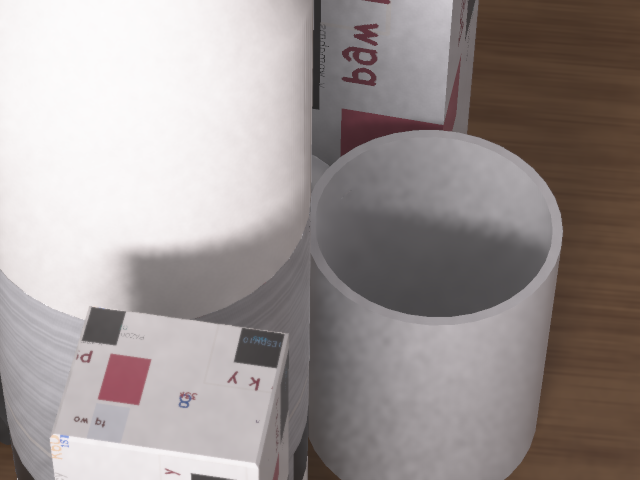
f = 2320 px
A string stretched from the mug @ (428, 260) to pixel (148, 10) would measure 26 cm.
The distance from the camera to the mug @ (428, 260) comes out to 76 cm.
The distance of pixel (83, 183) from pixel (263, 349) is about 6 cm.
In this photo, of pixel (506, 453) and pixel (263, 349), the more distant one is pixel (506, 453).
